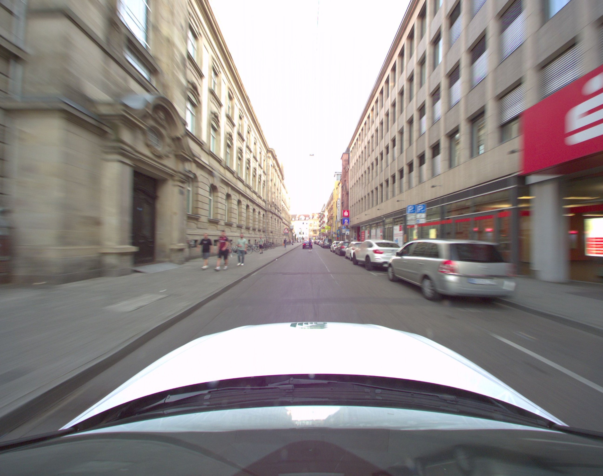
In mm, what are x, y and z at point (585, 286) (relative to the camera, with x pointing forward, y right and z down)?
(6625, 8228, 1456)

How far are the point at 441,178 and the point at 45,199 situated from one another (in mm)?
16956

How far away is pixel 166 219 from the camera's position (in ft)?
35.0

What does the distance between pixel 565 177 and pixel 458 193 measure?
185 inches

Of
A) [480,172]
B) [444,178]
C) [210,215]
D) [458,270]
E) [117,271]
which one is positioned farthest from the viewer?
[210,215]

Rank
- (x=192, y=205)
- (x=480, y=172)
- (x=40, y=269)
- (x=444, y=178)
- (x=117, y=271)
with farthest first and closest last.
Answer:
(x=192, y=205), (x=444, y=178), (x=480, y=172), (x=117, y=271), (x=40, y=269)

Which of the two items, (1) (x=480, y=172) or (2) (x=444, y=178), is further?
(2) (x=444, y=178)

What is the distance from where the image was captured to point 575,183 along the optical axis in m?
8.15

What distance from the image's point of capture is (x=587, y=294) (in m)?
5.81

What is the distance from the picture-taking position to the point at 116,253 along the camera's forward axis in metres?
7.42

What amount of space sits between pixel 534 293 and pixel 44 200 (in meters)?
13.7

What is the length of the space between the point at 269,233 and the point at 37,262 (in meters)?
34.1

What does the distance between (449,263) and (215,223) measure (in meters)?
16.7

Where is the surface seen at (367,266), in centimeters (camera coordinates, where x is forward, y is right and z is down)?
(1173, 320, 151)

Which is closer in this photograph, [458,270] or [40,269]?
[458,270]

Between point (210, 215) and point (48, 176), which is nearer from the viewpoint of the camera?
point (48, 176)

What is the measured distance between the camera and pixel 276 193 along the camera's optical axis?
155 ft

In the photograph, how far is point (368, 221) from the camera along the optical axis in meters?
29.6

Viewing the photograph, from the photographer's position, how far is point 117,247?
7.55 m

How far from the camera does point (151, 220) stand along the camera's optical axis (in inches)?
411

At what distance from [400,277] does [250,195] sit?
24905 mm

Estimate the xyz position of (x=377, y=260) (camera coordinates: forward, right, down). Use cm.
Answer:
(1094, 347, 114)

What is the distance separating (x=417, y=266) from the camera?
20.9 ft
